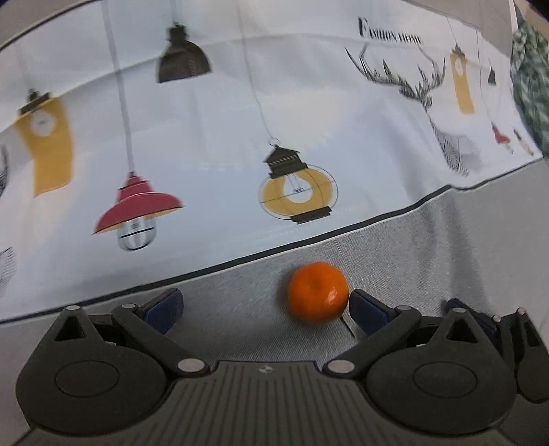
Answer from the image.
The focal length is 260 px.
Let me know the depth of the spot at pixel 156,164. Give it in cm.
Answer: 21.3 centimeters
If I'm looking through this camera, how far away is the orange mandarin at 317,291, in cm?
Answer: 14.4 centimeters
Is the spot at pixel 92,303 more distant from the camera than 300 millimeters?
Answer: no
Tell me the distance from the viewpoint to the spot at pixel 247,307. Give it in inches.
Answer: 6.5 inches
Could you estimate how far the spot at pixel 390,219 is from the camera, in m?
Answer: 0.202 meters
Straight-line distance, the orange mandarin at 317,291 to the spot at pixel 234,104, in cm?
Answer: 19.7 centimeters
